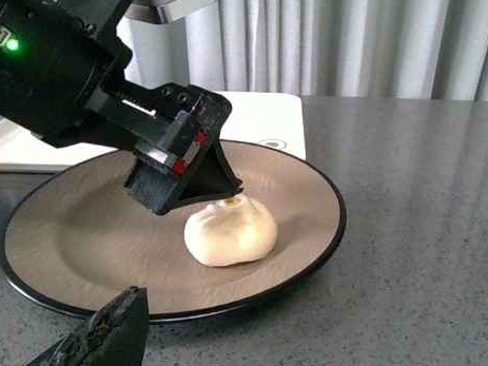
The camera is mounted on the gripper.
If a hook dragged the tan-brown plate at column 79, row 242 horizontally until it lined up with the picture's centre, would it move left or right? right
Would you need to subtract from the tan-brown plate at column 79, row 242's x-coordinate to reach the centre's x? no
